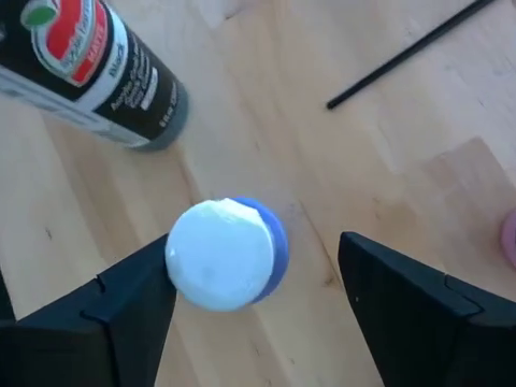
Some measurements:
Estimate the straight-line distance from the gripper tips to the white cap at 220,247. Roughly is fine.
Roughly 3 cm
